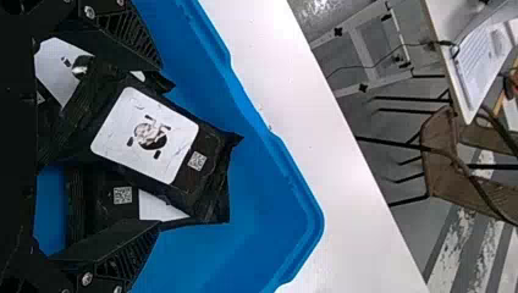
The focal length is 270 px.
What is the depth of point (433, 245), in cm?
221.8
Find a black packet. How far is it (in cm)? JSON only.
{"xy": [109, 132], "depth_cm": 19.2}
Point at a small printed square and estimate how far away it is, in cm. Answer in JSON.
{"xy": [198, 159], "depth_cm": 23.4}
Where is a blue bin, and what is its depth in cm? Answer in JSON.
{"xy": [243, 255], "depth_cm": 28.9}
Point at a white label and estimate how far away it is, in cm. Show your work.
Position in the image: (145, 136)
Edge pixels: (108, 117), (184, 157)
Span in pixels = √((184 - 108)² + (157 - 117)²) = 86 px
Physical span ≈ 6.4 cm
Depth = focal length × physical span / span in pixels = 270 × 6.4 / 86 = 20.1 cm
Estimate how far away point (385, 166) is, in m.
1.857
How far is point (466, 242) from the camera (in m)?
2.616
